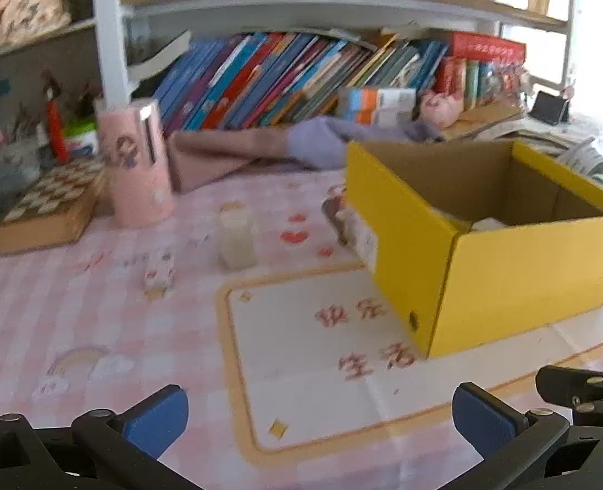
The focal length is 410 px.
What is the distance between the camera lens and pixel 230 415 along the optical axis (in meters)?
0.282

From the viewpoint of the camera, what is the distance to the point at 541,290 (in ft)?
1.047

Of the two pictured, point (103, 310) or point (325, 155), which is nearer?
point (103, 310)

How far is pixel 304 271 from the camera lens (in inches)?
17.42

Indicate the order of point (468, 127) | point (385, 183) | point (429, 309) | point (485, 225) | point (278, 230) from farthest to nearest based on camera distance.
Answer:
point (468, 127) → point (278, 230) → point (485, 225) → point (385, 183) → point (429, 309)

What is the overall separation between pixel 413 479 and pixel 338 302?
19.3cm

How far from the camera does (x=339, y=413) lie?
28.3cm

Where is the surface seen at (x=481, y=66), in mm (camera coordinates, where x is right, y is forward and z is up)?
(410, 829, 428)

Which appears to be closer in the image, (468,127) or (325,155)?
(325,155)

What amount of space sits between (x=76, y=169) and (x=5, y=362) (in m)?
0.427

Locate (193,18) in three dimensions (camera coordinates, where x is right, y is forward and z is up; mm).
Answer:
(-254, 834, 532)

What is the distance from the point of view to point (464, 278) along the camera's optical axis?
0.284 metres

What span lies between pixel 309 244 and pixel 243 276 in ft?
0.318

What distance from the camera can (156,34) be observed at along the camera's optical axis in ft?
2.750

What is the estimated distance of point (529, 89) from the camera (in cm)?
81.3

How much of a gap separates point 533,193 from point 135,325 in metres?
0.492

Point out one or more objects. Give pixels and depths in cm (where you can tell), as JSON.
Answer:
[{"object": "small pale jar", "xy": [237, 239], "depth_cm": 42.9}, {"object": "yellow cardboard box", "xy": [502, 250], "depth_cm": 27.9}, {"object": "chessboard box", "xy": [46, 209], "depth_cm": 50.7}, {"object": "little patterned packet", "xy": [159, 269], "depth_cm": 45.0}, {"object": "pink cylinder", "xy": [137, 162], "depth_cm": 49.6}, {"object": "white block", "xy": [488, 224]}]

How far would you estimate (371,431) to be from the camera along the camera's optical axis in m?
0.267
